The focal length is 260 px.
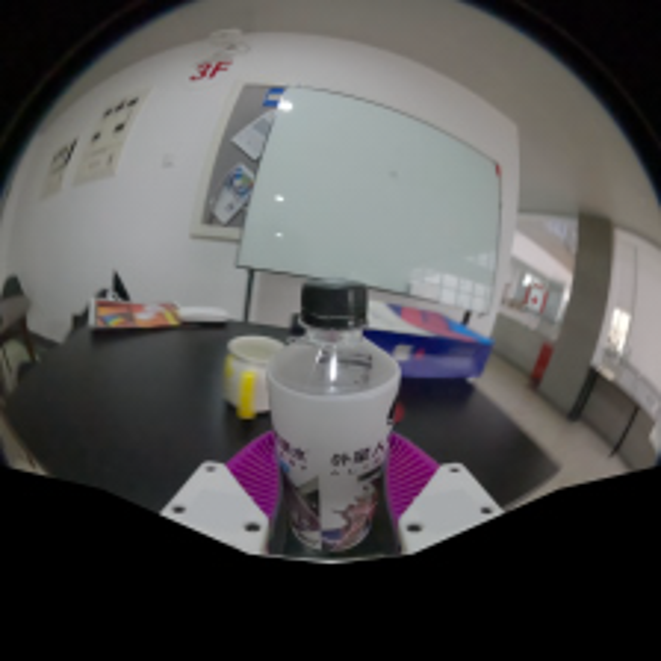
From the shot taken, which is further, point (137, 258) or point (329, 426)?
point (137, 258)

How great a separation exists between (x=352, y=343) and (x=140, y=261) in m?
1.623

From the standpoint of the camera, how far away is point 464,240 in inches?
42.07

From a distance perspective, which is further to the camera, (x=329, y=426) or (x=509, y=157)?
(x=509, y=157)

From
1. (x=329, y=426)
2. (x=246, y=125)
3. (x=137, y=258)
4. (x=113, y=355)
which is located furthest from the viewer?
(x=137, y=258)

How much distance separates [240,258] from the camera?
0.895 metres

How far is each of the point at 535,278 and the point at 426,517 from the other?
5.102 meters

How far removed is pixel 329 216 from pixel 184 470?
93.8 cm

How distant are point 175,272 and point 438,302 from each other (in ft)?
4.584

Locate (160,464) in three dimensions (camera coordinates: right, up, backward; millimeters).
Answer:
(-185, -146, -203)

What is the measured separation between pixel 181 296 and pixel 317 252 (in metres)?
0.892

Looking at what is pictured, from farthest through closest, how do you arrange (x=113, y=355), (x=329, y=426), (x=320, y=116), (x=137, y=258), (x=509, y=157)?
(x=509, y=157) > (x=137, y=258) > (x=320, y=116) > (x=113, y=355) > (x=329, y=426)

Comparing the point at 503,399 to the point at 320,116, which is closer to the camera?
the point at 320,116

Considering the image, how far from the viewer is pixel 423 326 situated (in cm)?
66.7

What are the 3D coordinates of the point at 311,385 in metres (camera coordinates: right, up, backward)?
(-0.007, -0.020, -0.094)

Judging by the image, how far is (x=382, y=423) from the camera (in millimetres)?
103

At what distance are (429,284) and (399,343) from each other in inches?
25.43

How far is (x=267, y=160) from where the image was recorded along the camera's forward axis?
2.708 feet

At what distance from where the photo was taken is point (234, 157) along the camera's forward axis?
1084 millimetres

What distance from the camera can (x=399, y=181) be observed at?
37.30 inches

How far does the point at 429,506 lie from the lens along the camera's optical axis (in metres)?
0.072

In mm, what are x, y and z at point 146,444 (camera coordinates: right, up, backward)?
(-217, -134, -219)

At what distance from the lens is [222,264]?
1296 millimetres
